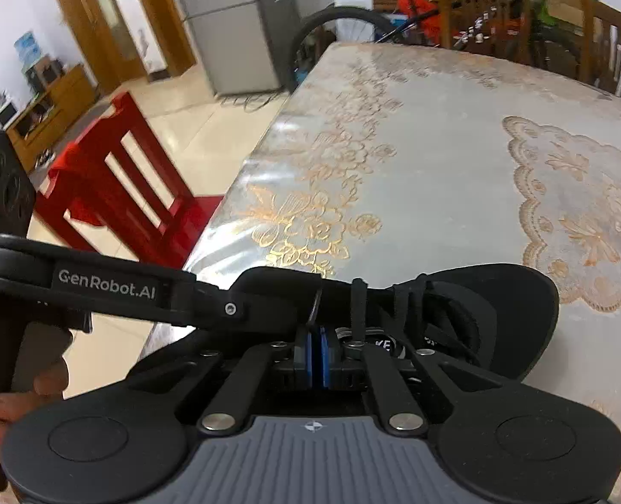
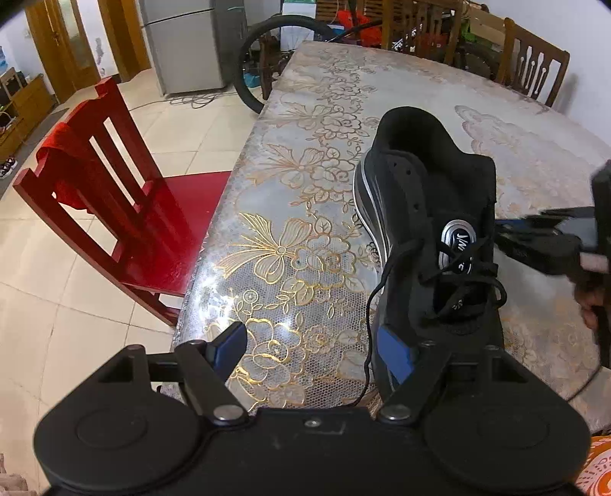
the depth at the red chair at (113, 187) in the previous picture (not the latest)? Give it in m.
Roughly 0.614 metres from the viewpoint.

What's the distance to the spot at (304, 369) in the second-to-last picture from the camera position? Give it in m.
0.089 metres or so.

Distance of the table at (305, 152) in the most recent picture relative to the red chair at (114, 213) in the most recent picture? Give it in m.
Roughly 0.533 metres in a straight line.

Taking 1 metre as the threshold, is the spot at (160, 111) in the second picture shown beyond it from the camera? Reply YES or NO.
YES

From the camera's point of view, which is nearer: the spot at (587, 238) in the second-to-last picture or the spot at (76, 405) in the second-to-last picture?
Pretty sure it's the spot at (76, 405) in the second-to-last picture.

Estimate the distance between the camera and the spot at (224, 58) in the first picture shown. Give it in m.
Estimated at 1.790 metres.

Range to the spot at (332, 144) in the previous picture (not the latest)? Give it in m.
The camera is 0.385 metres from the spot at (332, 144) in the previous picture (not the latest).

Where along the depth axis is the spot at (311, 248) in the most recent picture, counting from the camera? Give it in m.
0.268 metres from the camera.

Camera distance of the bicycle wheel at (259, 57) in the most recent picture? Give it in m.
Roughly 1.451 metres from the viewpoint.

